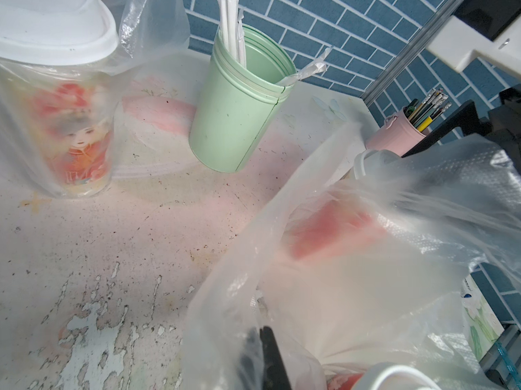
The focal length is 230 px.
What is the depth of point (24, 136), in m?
0.165
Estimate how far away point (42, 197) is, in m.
0.243
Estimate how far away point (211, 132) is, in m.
0.316
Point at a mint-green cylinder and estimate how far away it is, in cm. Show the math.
Pixel: (240, 100)
Edges: (202, 90), (277, 110)
Span in the image = √((277 − 202)² + (110 − 90)²) = 78 px
Real span ≈ 10.1 cm
Depth = focal length × real span / span in the image = 230 × 10.1 / 78 = 29.8 cm
